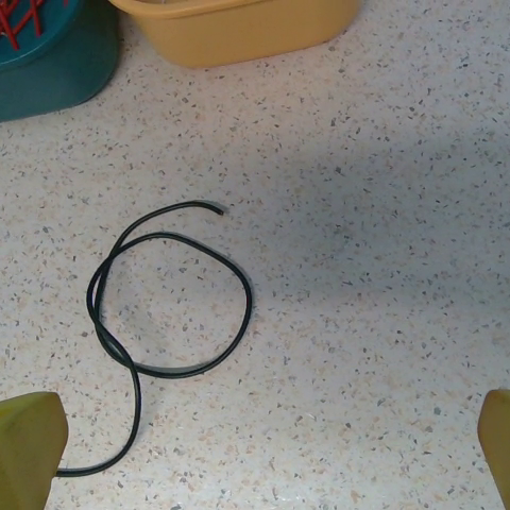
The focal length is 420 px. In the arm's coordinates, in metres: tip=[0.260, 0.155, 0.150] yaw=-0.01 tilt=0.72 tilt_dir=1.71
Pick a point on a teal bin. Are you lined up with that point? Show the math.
Teal bin: pixel (58, 68)
Going straight down, the gripper lands at: (302, 384)
Error right in the picture ≈ -0.133 m
Error up in the picture ≈ 0.176 m
Picture right, in the arm's axes = (cos(yaw), sin(yaw)) = (cos(-0.01), sin(-0.01)) = (1.000, -0.010)
Picture up, in the arm's axes = (-sin(yaw), cos(yaw)) = (0.010, 1.000)
Move = error right · picture right + error up · picture up = -0.133 · (1.000, -0.010) + 0.176 · (0.010, 1.000) = (-0.131, 0.177) m
Target = tip + move = (0.260, 0.155) + (-0.131, 0.177) = (0.129, 0.332) m
Length of the move = √((-0.131)² + 0.177²) = 0.220 m
Lined up (within 0.02 m)? 0.220 ≥ 0.02, so no
